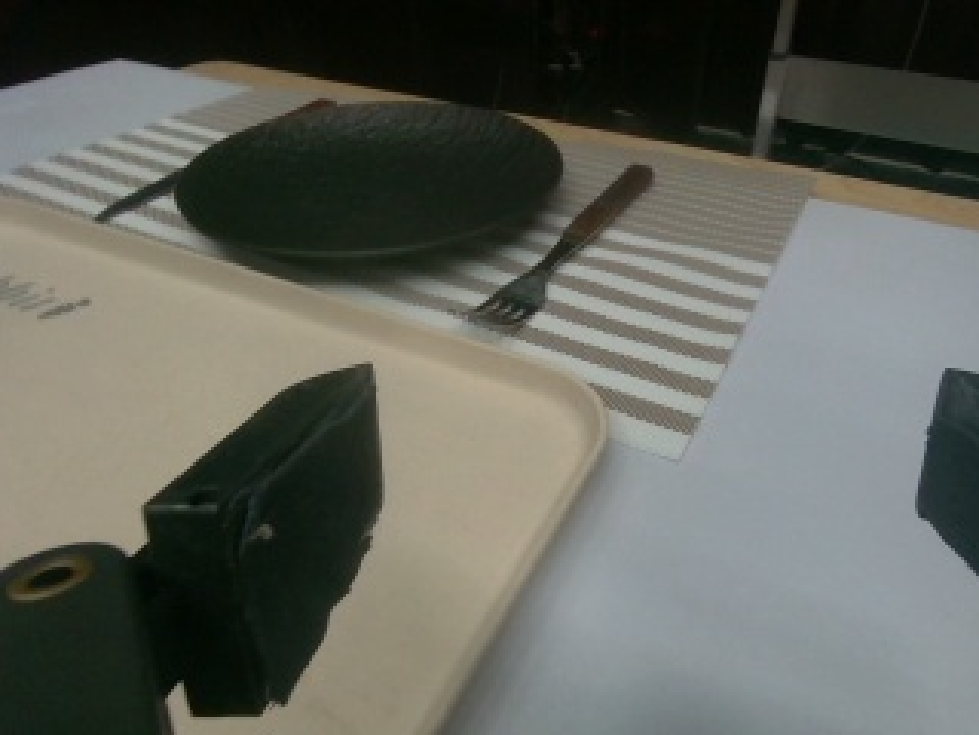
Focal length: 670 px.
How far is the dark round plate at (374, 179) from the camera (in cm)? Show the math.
Actual size ≈ 20.3 cm
Edges: (182, 179), (558, 179)
Size in pixels = 558 − 182 = 376 px
Depth = focal length × actual size ÷ size in pixels = 670 × 20.3 ÷ 376 = 36.2 cm
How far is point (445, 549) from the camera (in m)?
0.204
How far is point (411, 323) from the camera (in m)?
0.272
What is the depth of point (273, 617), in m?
0.067
